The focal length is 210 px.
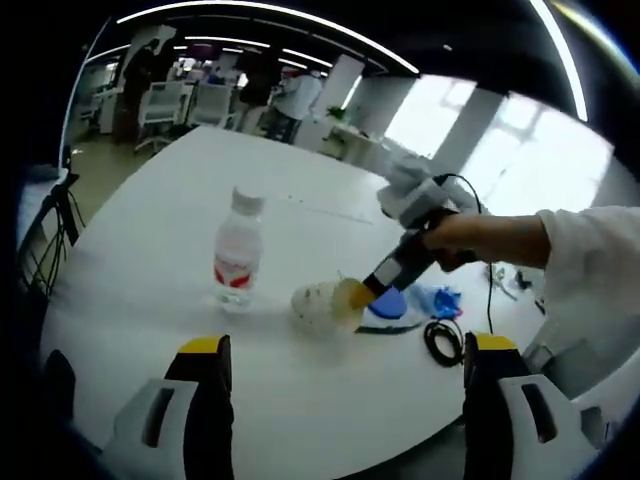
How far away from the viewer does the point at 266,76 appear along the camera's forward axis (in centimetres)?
182.0

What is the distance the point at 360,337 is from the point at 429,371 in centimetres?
15.1

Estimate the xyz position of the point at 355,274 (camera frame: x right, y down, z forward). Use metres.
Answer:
(0.030, 0.058, 0.435)

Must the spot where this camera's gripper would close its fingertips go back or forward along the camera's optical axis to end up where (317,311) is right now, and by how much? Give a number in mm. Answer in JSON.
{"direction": "forward", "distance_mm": 123}

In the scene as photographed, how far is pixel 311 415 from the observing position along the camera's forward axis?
19.5 cm

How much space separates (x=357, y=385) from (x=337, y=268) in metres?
0.23

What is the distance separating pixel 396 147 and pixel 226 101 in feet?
10.28

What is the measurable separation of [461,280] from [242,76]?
343.0 centimetres

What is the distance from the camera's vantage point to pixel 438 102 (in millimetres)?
2847

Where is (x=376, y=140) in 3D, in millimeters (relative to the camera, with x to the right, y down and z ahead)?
(591, -1758, 3181)

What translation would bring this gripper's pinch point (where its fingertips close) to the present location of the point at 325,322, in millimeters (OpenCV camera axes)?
(-16, 42, 122)

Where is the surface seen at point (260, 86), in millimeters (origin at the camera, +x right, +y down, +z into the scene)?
(-962, -1913, 1867)

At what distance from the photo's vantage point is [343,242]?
50.6 cm

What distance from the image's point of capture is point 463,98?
235.3 cm

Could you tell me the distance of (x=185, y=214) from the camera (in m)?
0.34

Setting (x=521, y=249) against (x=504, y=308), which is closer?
(x=521, y=249)

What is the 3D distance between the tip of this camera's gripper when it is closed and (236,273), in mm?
135

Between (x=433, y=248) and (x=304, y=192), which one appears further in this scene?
(x=304, y=192)

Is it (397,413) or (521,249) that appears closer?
(521,249)

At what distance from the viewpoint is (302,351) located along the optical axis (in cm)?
26.2

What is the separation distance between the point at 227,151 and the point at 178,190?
0.33 meters

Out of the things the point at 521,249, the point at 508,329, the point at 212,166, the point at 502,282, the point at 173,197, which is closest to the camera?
the point at 521,249

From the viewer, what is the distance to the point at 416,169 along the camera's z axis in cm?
21.3

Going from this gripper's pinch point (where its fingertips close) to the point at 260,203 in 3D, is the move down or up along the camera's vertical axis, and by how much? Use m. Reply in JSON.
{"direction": "up", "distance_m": 0.089}

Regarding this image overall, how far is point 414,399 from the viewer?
259mm

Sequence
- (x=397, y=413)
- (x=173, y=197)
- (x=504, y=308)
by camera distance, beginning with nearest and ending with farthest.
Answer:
1. (x=397, y=413)
2. (x=173, y=197)
3. (x=504, y=308)

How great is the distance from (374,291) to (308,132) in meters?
3.07
